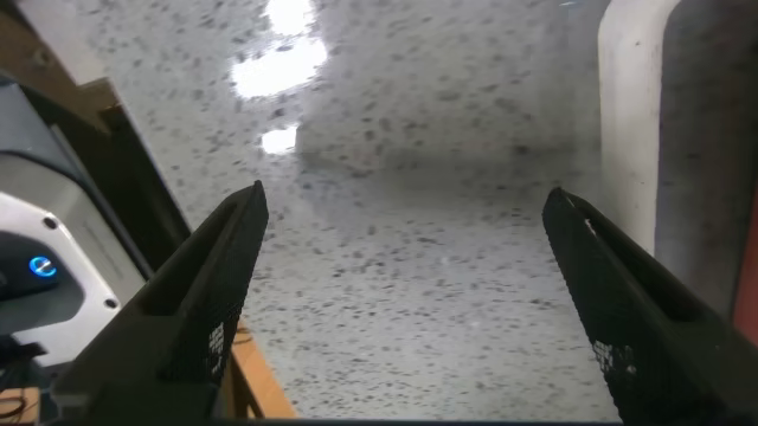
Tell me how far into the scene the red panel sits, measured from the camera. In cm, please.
About 15.0 cm.
